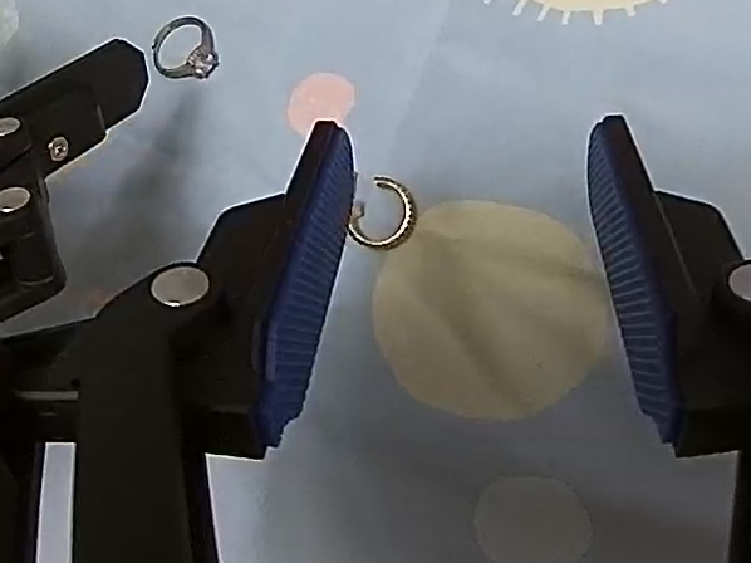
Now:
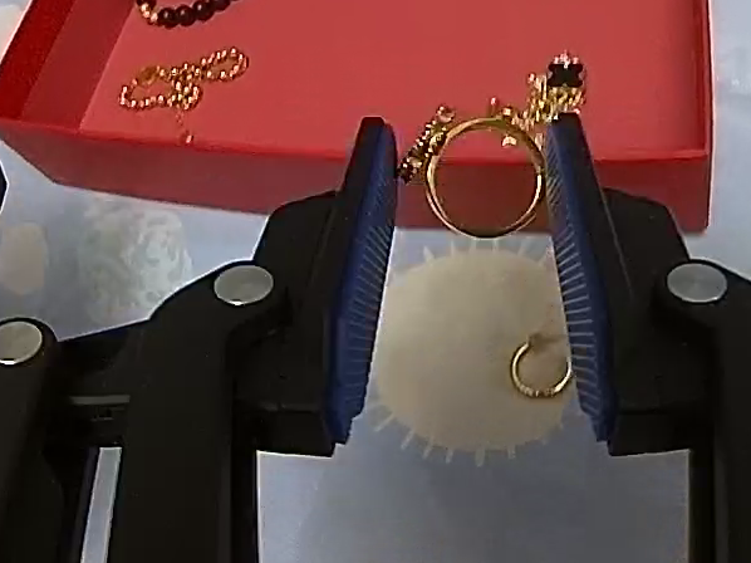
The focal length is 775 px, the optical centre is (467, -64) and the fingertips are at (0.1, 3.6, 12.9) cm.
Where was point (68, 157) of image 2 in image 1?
out of view
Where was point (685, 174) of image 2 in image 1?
out of view
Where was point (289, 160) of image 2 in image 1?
out of view
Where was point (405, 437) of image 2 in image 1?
[518, 4]
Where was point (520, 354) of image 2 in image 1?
out of view
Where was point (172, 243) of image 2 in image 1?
out of view
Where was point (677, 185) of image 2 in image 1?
out of view
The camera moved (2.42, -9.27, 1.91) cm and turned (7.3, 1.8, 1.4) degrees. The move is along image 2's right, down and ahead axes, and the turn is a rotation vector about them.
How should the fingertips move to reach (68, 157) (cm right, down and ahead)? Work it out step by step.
In image 1: out of view, so can't triangulate
Estimated depth ≈ 23.1 cm
Right of the camera ≈ -13.6 cm
Down from the camera ≈ 7.5 cm
Offset = (right, down, depth) - fingertips = (-13.6, 7.5, 23.1) - (0.1, 3.6, 12.9) = (-13.7, 3.9, 10.2) cm
Between the fingers? no
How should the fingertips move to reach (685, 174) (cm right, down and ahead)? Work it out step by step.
In image 1: out of view, so can't triangulate
Estimated depth ≈ 16.9 cm
Right of the camera ≈ 5.0 cm
Down from the camera ≈ 5.5 cm
Offset = (right, down, depth) - fingertips = (5.0, 5.5, 16.9) - (0.1, 3.6, 12.9) = (4.9, 1.9, 4.0) cm
Between the fingers? no
